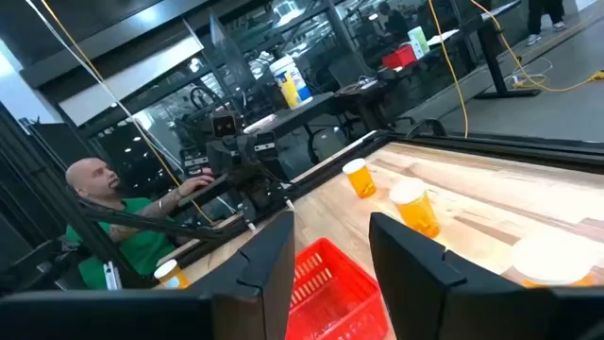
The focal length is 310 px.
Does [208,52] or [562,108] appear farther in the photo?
[208,52]

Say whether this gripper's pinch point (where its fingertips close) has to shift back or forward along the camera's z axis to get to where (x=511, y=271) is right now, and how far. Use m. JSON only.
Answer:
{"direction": "forward", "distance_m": 0.184}

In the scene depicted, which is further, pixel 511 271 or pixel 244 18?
pixel 244 18

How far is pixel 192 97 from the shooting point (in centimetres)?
319.8

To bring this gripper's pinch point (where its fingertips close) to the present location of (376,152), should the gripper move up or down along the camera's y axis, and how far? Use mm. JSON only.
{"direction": "up", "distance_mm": 65}

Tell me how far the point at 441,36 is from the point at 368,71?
3.167 ft

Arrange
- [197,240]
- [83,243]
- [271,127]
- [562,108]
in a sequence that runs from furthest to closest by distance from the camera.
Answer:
[562,108] → [271,127] → [197,240] → [83,243]

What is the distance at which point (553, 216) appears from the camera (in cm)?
32.6

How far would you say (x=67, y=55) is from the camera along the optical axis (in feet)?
8.968

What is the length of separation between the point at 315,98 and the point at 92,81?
2651mm

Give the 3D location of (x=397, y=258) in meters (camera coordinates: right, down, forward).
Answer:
(0.024, 0.023, 0.080)

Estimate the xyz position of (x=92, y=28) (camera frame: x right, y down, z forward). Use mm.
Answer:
(-1999, -1317, 2819)

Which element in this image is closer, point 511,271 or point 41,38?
point 511,271

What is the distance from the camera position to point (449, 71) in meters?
3.705

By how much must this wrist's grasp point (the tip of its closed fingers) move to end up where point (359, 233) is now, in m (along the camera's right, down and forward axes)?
(0.071, 0.082, 0.381)

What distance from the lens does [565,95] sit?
2466 millimetres

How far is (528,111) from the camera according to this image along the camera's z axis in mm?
2544

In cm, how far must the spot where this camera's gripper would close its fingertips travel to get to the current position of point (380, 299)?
20.4

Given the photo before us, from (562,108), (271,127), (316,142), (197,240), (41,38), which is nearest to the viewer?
(197,240)

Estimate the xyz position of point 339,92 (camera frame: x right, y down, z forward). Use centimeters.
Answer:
(30.5, -75.8, 296.9)

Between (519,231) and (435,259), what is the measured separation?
333mm

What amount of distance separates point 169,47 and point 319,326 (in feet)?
10.934

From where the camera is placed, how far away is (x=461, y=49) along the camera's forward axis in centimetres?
357.7

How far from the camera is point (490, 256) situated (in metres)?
0.321

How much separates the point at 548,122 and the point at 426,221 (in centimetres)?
249.9

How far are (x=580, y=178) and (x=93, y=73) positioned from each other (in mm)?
3521

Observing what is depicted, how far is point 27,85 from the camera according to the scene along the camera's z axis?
2.641 meters
